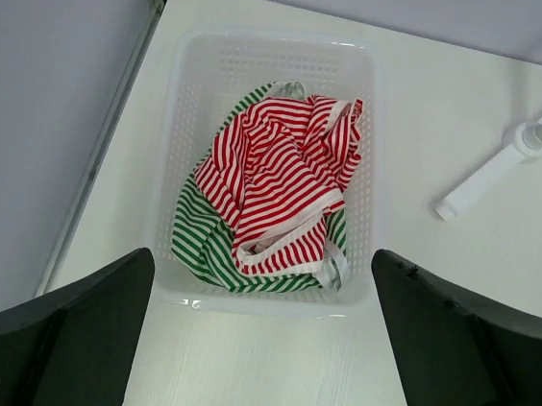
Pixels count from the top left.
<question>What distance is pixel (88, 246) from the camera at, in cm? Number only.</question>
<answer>50.8</answer>
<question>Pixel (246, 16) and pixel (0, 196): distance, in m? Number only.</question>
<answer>0.441</answer>
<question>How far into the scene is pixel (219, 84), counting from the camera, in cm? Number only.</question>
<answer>55.3</answer>
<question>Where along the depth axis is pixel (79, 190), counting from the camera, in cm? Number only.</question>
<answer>54.0</answer>
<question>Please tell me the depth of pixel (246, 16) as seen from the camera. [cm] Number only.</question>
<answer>61.1</answer>
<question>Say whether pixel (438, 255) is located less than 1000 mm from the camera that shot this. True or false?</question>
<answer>true</answer>
